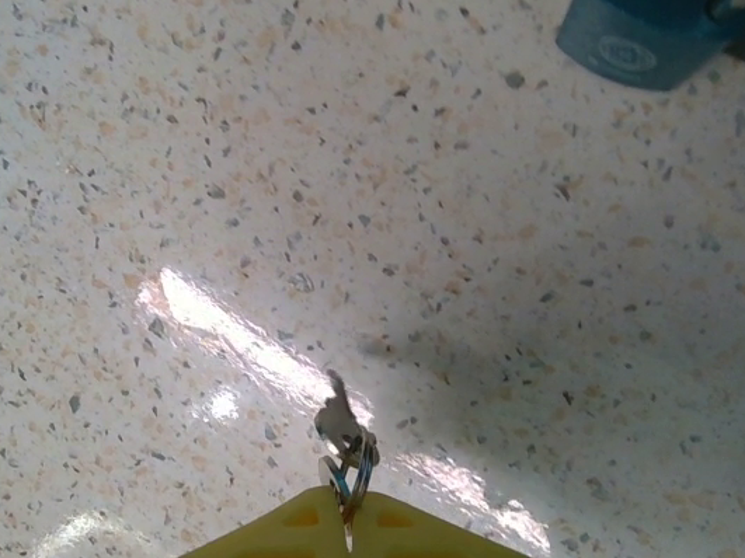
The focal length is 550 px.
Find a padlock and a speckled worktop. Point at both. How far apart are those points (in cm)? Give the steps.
Padlock: at (643, 32), depth ≈ 8.5 cm
Speckled worktop: at (104, 185), depth ≈ 13.8 cm
Gap across the image ≈ 10.8 cm
Depth gap = 13.8 − 8.5 = 5.3 cm
Total distance = √(gap across the image² + depth gap²) = √(10.8² + 5.3²) = 12.0 cm
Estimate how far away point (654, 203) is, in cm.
10.7
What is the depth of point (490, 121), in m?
0.113
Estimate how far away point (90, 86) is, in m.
0.135
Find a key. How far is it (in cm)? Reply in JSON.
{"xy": [338, 426], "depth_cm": 13.1}
